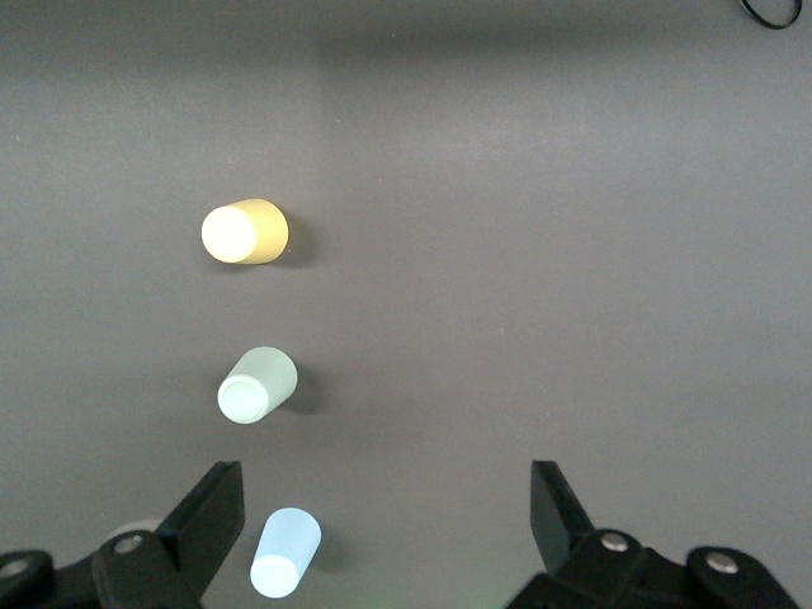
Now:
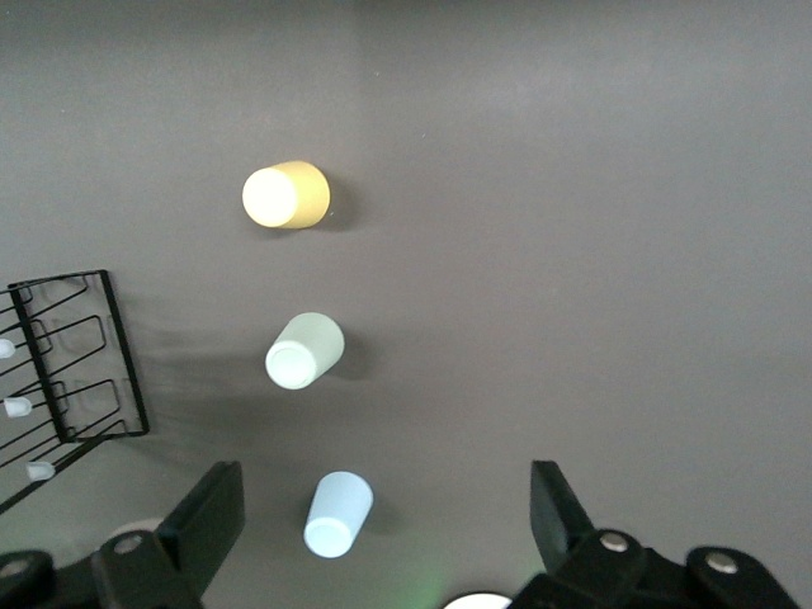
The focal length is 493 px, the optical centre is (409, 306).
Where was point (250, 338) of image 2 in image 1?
[202, 371]
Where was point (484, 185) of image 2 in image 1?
[437, 229]
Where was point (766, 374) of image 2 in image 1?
[695, 412]
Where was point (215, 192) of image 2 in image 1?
[173, 225]
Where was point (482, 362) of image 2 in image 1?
[433, 398]
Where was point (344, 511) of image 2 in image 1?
[292, 549]
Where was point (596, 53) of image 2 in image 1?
[541, 114]
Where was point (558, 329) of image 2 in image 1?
[506, 367]
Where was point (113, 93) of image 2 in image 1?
[73, 124]
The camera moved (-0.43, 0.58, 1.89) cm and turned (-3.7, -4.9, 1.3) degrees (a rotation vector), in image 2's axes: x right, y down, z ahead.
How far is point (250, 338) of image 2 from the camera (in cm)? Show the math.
Same point in image 1: (202, 371)
Lens distortion: small
Without the rotation = (202, 371) rotated by (3.7, 4.9, -1.3) degrees = (252, 341)
Disparity in y = 341 − 338 = 3 px, too small to triangulate
Depth ≈ 61.7 cm
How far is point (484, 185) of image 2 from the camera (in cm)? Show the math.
Same point in image 1: (437, 229)
Lens distortion: small
Without the rotation = (437, 229) rotated by (3.7, 4.9, -1.3) degrees = (478, 194)
Disparity in y = 194 − 185 = 9 px, too small to triangulate
Depth ≈ 54.0 cm
